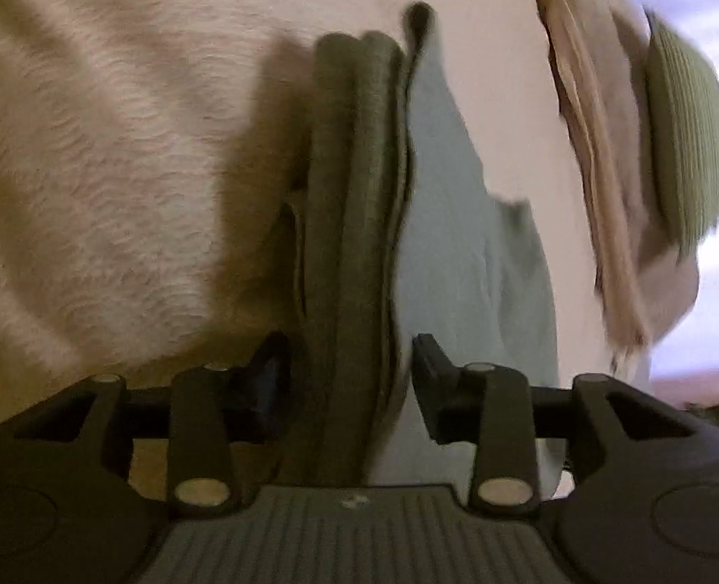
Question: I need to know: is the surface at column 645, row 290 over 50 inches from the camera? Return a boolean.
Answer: false

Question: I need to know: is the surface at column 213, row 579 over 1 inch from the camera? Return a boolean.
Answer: true

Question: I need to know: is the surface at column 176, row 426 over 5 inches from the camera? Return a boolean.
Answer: false

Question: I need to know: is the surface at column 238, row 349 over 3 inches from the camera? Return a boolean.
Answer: true

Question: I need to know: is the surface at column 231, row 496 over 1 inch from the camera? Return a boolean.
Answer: true

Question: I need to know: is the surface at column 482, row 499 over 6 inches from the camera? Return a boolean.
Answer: false

